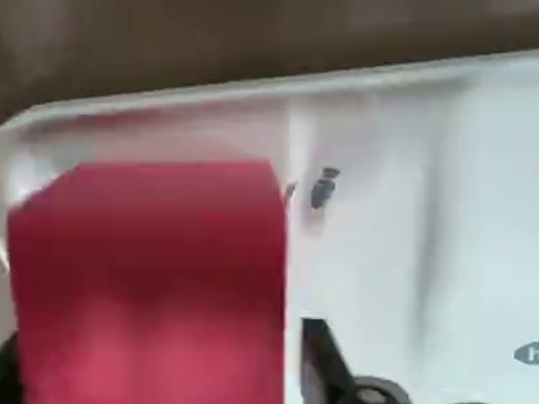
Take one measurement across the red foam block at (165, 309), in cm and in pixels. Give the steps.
Physical span ≈ 5.8 cm
Edge pixels: (16, 309), (284, 309)
Apparent span = 284 - 16 = 268 px
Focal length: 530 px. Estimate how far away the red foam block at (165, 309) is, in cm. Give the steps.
Depth = focal length · physical span / apparent span = 530 · 5.8 / 268 = 11.5 cm
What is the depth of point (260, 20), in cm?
14.1
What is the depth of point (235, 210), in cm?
11.3
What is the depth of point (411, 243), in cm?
17.9
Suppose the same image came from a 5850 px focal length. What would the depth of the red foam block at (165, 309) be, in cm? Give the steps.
Depth = focal length · physical span / apparent span = 5850 · 5.8 / 268 = 126.6 cm
